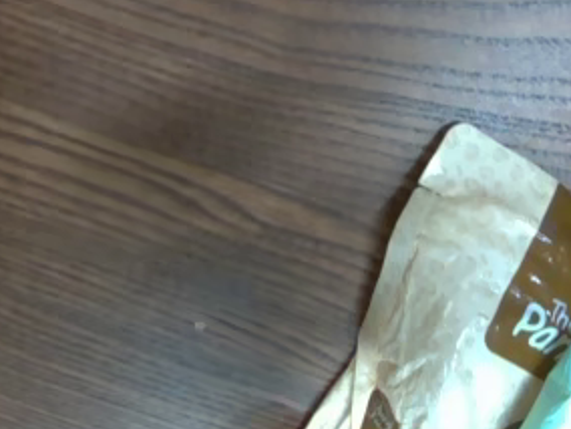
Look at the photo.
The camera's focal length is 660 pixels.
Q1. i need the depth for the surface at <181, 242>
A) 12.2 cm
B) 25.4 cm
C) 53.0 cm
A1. B

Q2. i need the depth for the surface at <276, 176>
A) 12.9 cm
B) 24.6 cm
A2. B

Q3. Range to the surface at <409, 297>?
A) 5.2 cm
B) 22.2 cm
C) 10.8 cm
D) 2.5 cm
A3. B

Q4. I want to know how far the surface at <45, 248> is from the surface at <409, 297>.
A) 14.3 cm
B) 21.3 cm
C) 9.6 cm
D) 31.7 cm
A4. A

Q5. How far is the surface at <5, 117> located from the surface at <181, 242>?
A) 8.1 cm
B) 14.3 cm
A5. A

